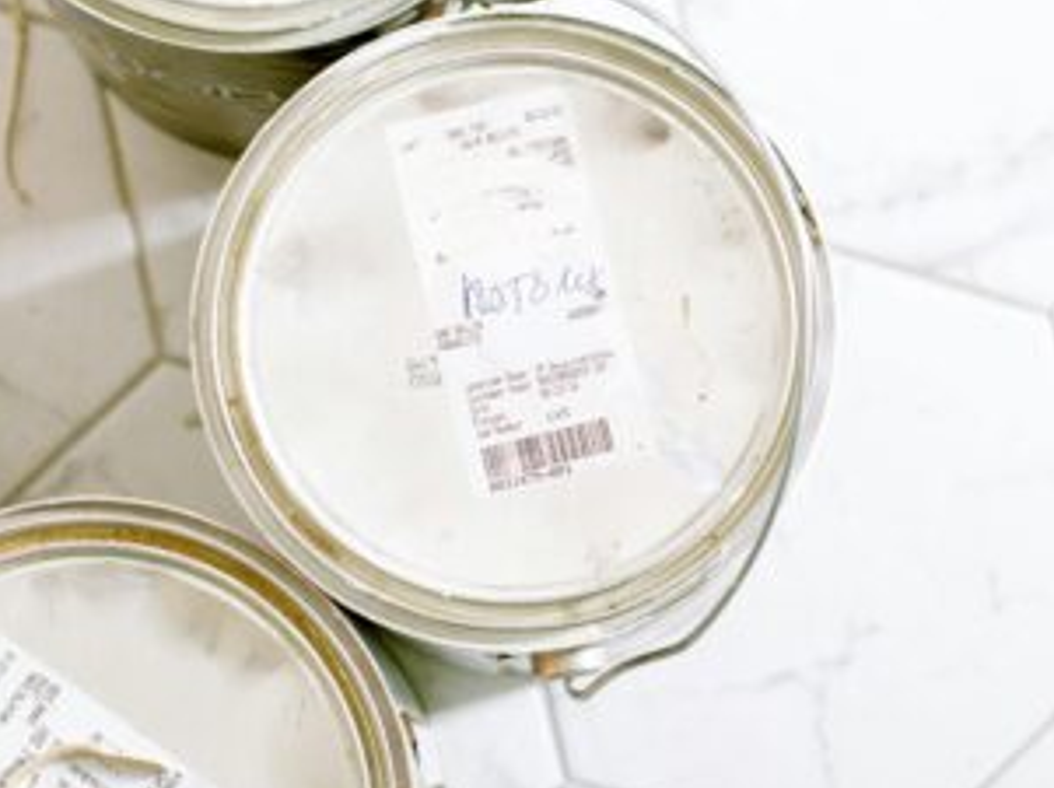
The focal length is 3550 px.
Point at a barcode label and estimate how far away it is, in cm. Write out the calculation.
Position in the image: (516, 288)
Edge pixels: (477, 103), (558, 478)
Size in pixels = sqrt((558 - 477)^2 + (478 - 103)^2) = 384 px
Actual size ≈ 10.2 cm
Depth = focal length * actual size / size in pixels = 3550 * 10.2 / 384 = 94.3 cm
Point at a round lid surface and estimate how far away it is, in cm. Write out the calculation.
Position in the image: (505, 323)
Edge pixels: (470, 618), (541, 29)
Size in pixels = sqrt((541 - 470)^2 + (618 - 29)^2) = 593 px
Actual size ≈ 15.7 cm
Depth = focal length * actual size / size in pixels = 3550 * 15.7 / 593 = 94.0 cm
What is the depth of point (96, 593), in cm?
95.0
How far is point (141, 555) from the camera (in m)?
0.948
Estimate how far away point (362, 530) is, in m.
0.933
